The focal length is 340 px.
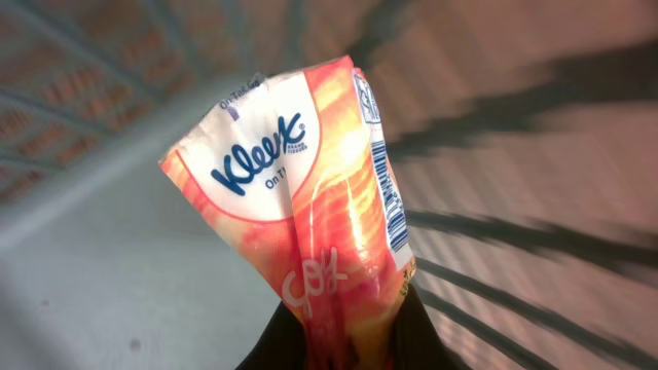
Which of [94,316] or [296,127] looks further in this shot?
[94,316]

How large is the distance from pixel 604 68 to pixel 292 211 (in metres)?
0.351

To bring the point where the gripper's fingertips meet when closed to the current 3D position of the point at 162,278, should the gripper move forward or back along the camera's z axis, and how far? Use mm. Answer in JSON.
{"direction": "forward", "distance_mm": 124}

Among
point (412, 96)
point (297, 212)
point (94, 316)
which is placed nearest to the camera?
point (297, 212)

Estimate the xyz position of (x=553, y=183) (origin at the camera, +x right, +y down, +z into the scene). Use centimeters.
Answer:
(19.4, -0.2, 28.7)

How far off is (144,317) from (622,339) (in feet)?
1.285

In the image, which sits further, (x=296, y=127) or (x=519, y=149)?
(x=519, y=149)

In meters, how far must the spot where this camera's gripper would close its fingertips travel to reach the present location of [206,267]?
0.151

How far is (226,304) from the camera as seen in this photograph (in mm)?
223

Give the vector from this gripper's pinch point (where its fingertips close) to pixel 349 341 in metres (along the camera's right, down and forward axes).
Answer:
(0.005, -0.005, -0.033)

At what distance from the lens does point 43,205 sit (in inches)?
8.34

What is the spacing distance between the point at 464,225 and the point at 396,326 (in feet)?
0.784

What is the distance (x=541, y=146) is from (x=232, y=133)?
0.296 m

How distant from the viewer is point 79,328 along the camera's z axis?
0.705ft

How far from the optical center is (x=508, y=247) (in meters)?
0.283

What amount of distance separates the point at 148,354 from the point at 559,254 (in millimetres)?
331

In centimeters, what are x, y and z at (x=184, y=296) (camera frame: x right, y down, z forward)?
(-9.7, 7.4, 22.1)

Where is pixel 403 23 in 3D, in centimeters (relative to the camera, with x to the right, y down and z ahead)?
(6.1, -13.4, 27.4)

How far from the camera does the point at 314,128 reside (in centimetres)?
6.8

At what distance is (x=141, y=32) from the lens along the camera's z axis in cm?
21.1

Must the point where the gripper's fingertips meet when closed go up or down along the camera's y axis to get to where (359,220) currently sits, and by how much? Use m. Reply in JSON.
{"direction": "up", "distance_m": 0.027}

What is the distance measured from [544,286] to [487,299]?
0.173ft

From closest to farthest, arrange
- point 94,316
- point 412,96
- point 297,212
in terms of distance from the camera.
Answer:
point 297,212 → point 94,316 → point 412,96

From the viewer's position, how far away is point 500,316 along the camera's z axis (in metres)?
0.282

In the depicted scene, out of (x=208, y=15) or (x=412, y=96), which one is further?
(x=412, y=96)

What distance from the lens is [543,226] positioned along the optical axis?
0.937ft

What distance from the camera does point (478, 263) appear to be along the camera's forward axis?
0.280m
